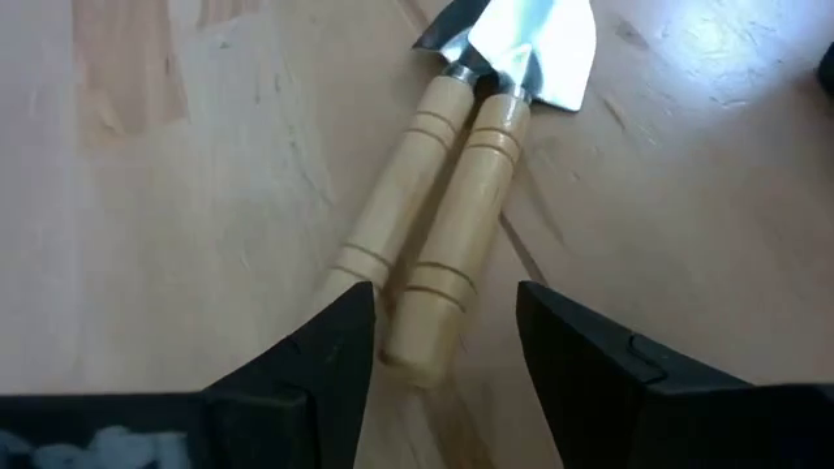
An arm moving in from the image's right side grabs the first object it reaches horizontally. Which is it, the wooden-handled trowel at (531, 34) or the small trowel at (366, 259)?
[a] the wooden-handled trowel
[b] the small trowel
Answer:
a
Suppose the small trowel at (366, 259) leans over sideways onto the wooden-handled trowel at (531, 34). Which side of the small trowel at (366, 259) should be propped, right or left, camera's view?
[a] right
[b] left
Answer:
a
If a horizontal line swept up the image from its bottom edge, which would it touch first, the small trowel at (366, 259) or the wooden-handled trowel at (531, 34)?
[a] the small trowel
[b] the wooden-handled trowel
Answer:
a
With image rows numbered from the top starting at zero, is the row number of the small trowel at (366, 259) smaller than that of the wooden-handled trowel at (531, 34)?
[a] no
[b] yes
Answer:
a
